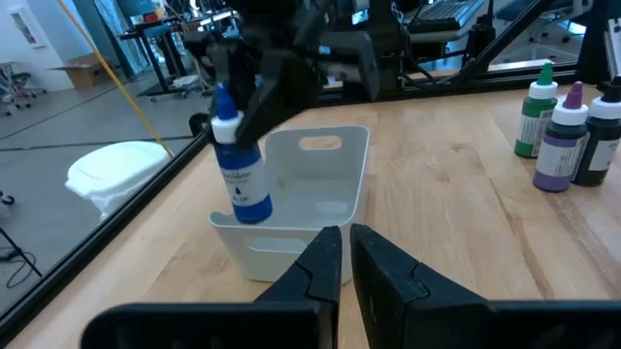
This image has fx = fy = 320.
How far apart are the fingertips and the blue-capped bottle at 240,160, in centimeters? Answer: About 15.9 centimetres.
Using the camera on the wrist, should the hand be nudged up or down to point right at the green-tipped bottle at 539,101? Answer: Up.
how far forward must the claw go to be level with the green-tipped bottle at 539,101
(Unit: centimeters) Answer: About 29.0 centimetres along the axis.
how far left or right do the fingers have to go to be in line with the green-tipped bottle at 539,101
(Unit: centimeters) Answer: Probably 26.3 centimetres right.
